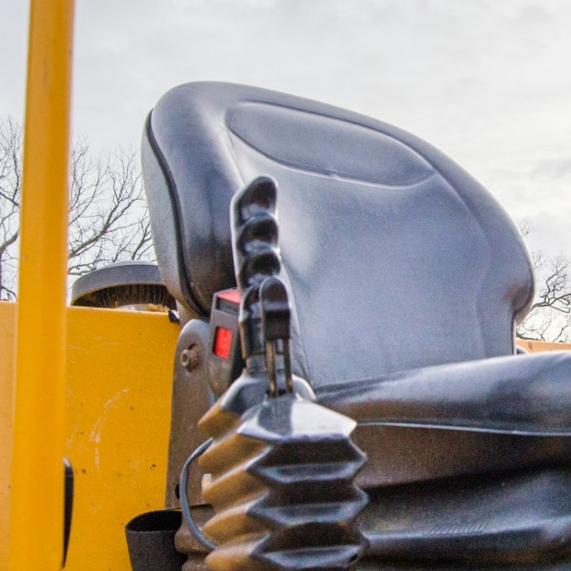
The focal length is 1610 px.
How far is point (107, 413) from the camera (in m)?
1.835
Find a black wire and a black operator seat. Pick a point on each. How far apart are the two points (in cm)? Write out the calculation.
Black wire: pixel (187, 497), depth ~ 127.9 cm
Black operator seat: pixel (504, 419), depth ~ 118.3 cm
Gap across the image ~ 26.2 cm
Depth gap = 127.9 - 118.3 = 9.6 cm
Distance = sqrt(gap across the image**2 + depth gap**2) = sqrt(26.2**2 + 9.6**2) = 27.9 cm
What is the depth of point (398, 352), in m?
1.595
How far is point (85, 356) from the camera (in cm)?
182.2
